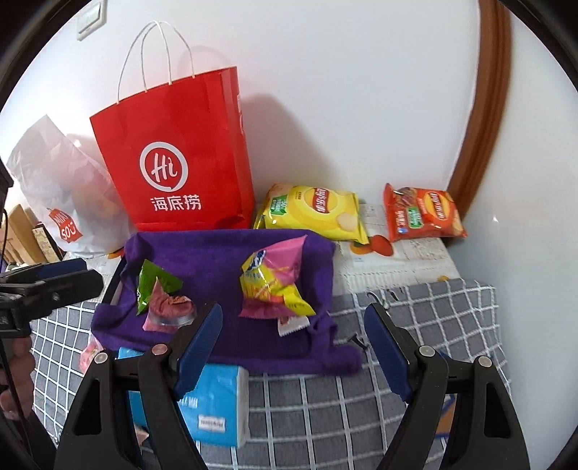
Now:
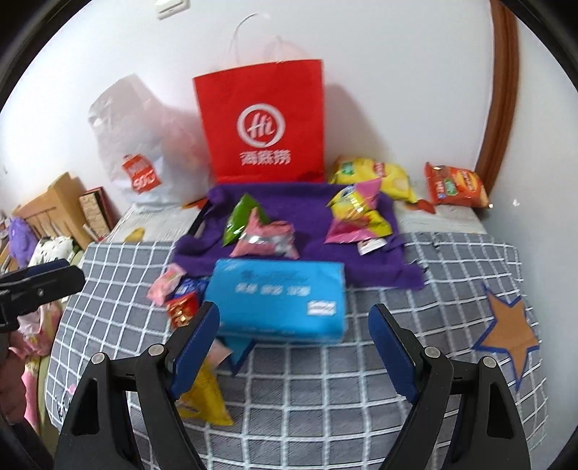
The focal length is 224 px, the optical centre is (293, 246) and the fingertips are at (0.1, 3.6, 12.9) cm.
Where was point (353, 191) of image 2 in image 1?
[261, 263]
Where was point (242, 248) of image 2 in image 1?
[149, 325]
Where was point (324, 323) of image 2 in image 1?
[217, 437]
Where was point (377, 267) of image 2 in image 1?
[293, 361]
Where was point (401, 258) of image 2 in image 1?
[329, 344]
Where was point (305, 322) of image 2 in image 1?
[199, 433]
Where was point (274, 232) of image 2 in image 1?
[174, 313]
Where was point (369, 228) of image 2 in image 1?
[286, 306]
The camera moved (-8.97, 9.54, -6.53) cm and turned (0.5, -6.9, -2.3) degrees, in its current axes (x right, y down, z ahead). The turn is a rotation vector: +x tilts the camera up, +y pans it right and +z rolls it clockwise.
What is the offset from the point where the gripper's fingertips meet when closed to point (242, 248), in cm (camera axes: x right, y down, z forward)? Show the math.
In image 1: (149, 325)
Lens distortion: too large to triangulate
Estimated depth: about 32.0 cm
Right of the camera = (x - centre x) * depth / focal length = (242 - 293) * 32.0 / 224 = -7.3 cm
Down from the camera = (y - centre y) * depth / focal length = (248 - 246) * 32.0 / 224 = 0.3 cm
Offset = (right, down, depth) - fingertips = (-7.3, 0.3, 32.0) - (0.1, 3.6, 12.9) = (-7.4, -3.3, 19.1) cm
Between the fingers? no
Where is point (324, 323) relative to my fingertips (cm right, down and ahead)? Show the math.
In image 1: (217, 437)
Lens distortion: too large to triangulate
Estimated depth: about 20.6 cm
Right of the camera: about 3.0 cm
Down from the camera: about 7.5 cm
Offset = (right, down, depth) - fingertips = (3.0, 7.5, 20.6) - (0.1, 3.6, 12.9) = (2.9, 3.9, 7.7) cm
Between the fingers? no
